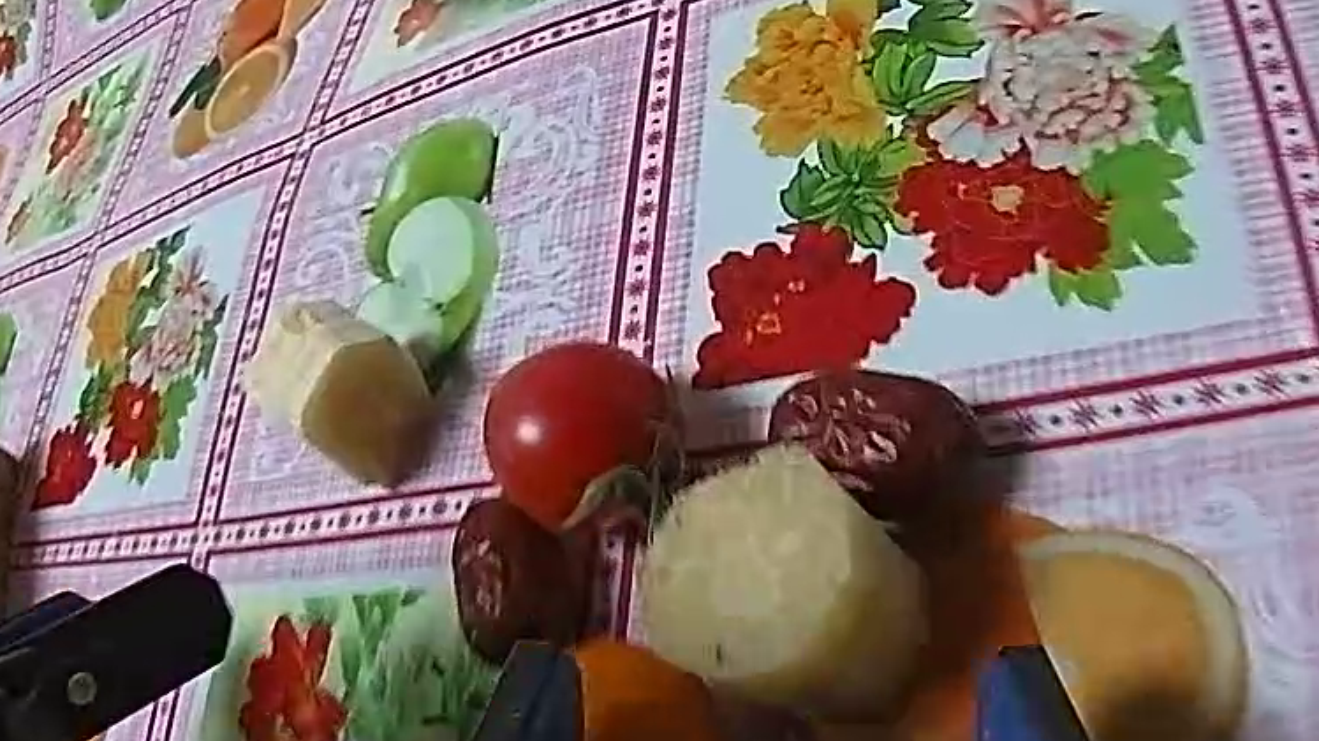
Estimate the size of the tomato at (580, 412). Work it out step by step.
Actual span ≈ 2.9 cm
Opposite edges: (577, 341), (585, 523)
Span in pixels = √((585 - 577)² + (523 - 341)²) = 182 px
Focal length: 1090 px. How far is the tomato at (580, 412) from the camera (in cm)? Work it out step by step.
Depth = focal length × actual span / span in pixels = 1090 × 2.9 / 182 = 17.4 cm
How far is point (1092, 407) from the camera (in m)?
0.157
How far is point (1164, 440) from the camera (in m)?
0.150
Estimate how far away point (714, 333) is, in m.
0.195
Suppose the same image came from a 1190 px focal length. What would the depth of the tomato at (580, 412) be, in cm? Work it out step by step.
Depth = focal length × actual span / span in pixels = 1190 × 2.9 / 182 = 19.0 cm
